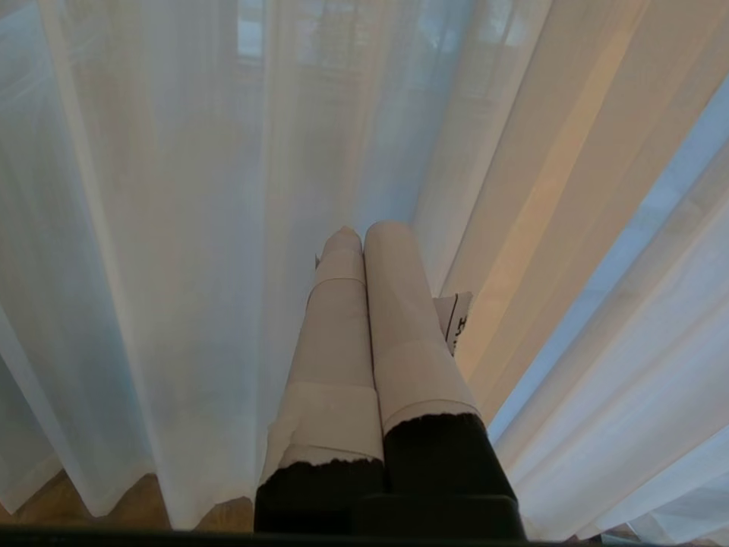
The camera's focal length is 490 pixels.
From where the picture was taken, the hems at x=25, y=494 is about 0.96 m away.
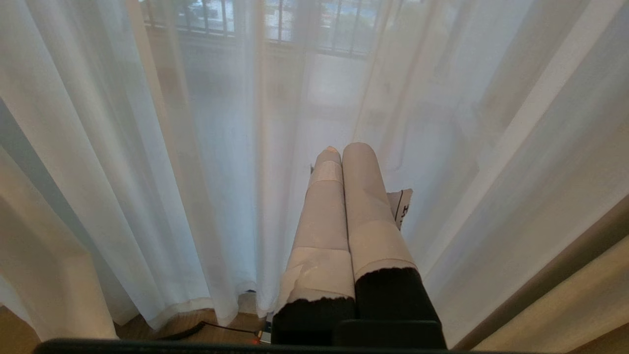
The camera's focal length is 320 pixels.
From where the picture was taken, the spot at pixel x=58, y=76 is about 0.50 m away.
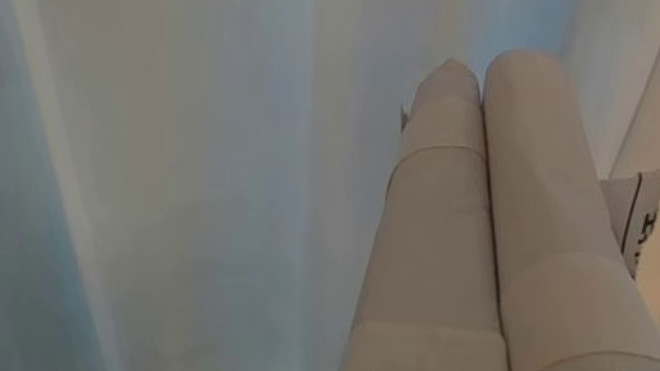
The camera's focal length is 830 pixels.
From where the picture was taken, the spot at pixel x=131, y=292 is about 0.75 m away.
